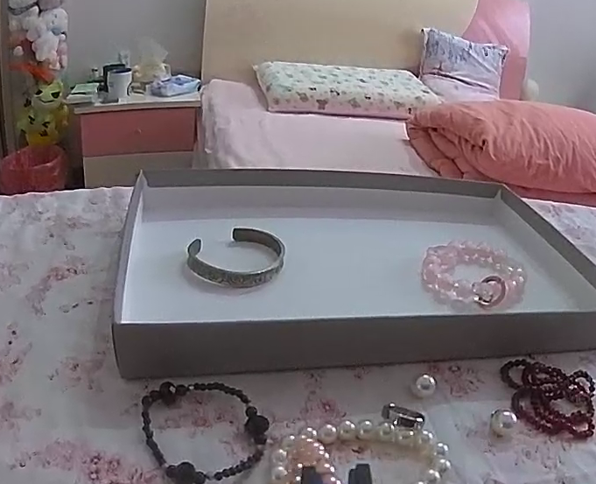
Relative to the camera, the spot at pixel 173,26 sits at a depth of 2090mm.
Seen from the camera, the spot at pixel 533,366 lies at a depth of 289mm.
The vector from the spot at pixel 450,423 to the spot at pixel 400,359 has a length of 47mm.
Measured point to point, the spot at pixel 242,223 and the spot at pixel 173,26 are 1959mm apart.
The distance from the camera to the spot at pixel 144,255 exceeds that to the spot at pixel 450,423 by 112mm.
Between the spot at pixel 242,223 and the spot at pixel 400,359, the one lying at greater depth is the spot at pixel 242,223.
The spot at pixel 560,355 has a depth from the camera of 309mm.
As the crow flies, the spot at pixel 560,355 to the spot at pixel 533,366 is 35mm.
